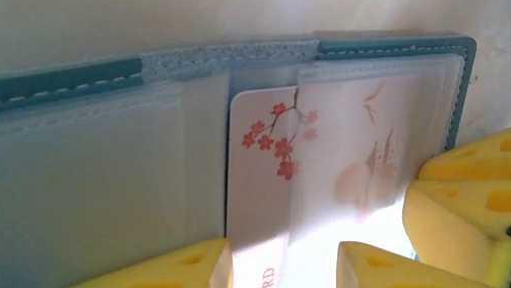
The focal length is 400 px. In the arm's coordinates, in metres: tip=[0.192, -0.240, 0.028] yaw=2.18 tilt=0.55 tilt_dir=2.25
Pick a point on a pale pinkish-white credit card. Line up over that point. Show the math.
Pale pinkish-white credit card: at (314, 173)
Going straight down, the gripper lands at: (271, 242)
Error right in the picture ≈ 0.012 m
Error up in the picture ≈ 0.016 m
Picture right, in the arm's axes = (cos(yaw), sin(yaw)) = (cos(2.18), sin(2.18)) = (-0.572, 0.820)
Picture up, in the arm's axes = (-sin(yaw), cos(yaw)) = (-0.820, -0.572)
Move = error right × picture right + error up × picture up = 0.012 × (-0.572, 0.820) + 0.016 × (-0.820, -0.572) = (-0.020, 0.001) m
Target = tip + move = (0.192, -0.240) + (-0.020, 0.001) = (0.172, -0.239) m
Length of the move = √((-0.020)² + 0.001²) = 0.02002 m
Already lined up (within 0.02 m)? 0.02002 ≥ 0.02, so no
